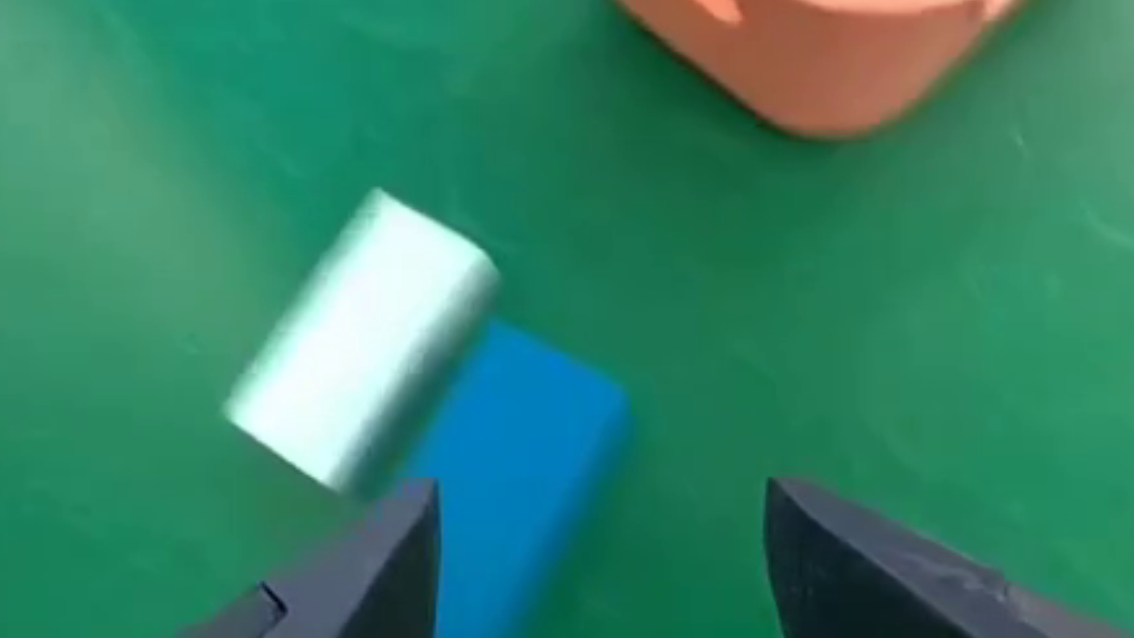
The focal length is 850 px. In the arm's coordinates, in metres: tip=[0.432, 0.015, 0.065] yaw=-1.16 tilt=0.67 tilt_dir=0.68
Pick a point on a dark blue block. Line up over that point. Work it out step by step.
Dark blue block: pixel (507, 494)
Where the gripper would land: (661, 558)
Offset right in the picture ≈ -0.026 m
Offset up in the picture ≈ 0.009 m
Picture right, in the arm's axes = (cos(yaw), sin(yaw)) = (cos(-1.16), sin(-1.16)) = (0.399, -0.917)
Picture up, in the arm's axes = (-sin(yaw), cos(yaw)) = (0.917, 0.399)
Move = offset right · picture right + offset up · picture up = -0.026 · (0.399, -0.917) + 0.009 · (0.917, 0.399) = (-0.002, 0.027) m
Goal = tip + move = (0.432, 0.015) + (-0.002, 0.027) = (0.430, 0.042) m
Distance to move = √((-0.002)² + 0.027²) = 0.027 m
Lined up before the move (within 0.02 m)? 0.027 ≥ 0.02, so no
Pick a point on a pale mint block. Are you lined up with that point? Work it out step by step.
Pale mint block: pixel (361, 341)
Where the gripper would land: (661, 558)
Offset right in the picture ≈ -0.061 m
Offset up in the picture ≈ 0.045 m
Picture right, in the arm's axes = (cos(yaw), sin(yaw)) = (cos(-1.16), sin(-1.16)) = (0.399, -0.917)
Picture up, in the arm's axes = (-sin(yaw), cos(yaw)) = (0.917, 0.399)
Move = offset right · picture right + offset up · picture up = -0.061 · (0.399, -0.917) + 0.045 · (0.917, 0.399) = (0.017, 0.074) m
Goal = tip + move = (0.432, 0.015) + (0.017, 0.074) = (0.449, 0.089) m
Distance to move = √(0.017² + 0.074²) = 0.076 m
Lined up (within 0.02 m)? 0.076 ≥ 0.02, so no
